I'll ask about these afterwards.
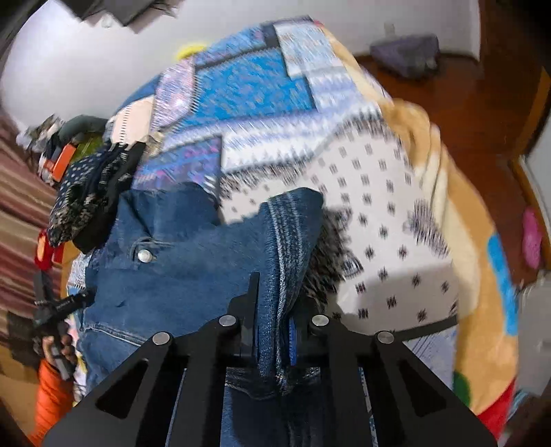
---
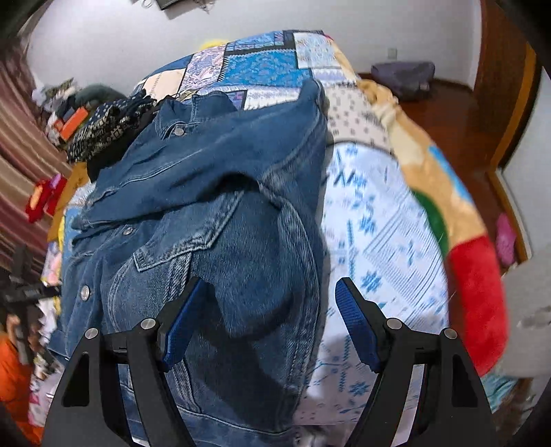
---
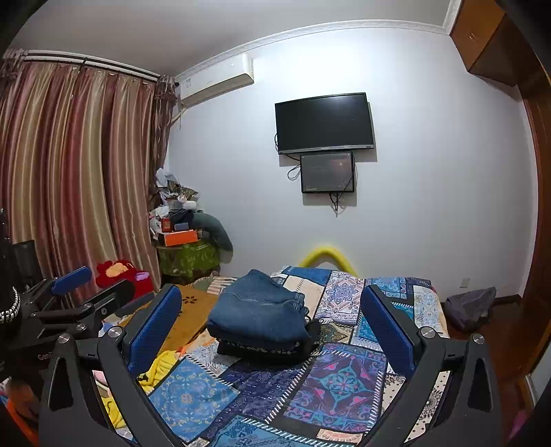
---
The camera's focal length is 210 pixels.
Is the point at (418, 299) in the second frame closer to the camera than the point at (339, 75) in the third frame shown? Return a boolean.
True
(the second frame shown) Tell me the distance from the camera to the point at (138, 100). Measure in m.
0.410 metres.
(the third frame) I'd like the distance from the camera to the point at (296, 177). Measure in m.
1.608 metres.
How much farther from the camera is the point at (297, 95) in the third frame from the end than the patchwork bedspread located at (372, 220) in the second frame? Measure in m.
0.190 metres.
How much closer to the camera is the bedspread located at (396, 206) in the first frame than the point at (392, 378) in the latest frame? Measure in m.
0.231 metres.
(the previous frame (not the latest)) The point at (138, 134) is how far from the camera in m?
0.371 metres.
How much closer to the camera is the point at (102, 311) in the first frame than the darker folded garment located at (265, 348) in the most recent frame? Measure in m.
0.218 metres.
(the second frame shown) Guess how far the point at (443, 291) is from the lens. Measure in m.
0.101 metres.
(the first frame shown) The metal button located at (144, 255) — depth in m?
0.239 metres.
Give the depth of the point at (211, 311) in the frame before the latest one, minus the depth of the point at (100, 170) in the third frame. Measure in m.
-1.235 metres.
